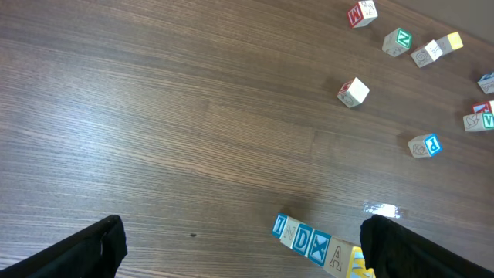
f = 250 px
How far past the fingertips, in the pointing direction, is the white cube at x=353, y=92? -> 29.5 cm
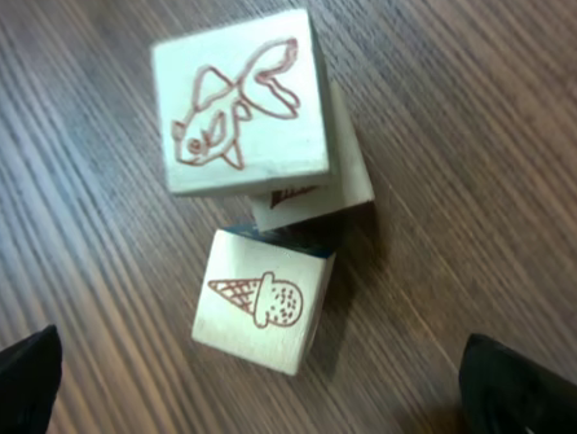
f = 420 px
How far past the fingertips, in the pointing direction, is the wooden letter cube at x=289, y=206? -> 2.0 cm
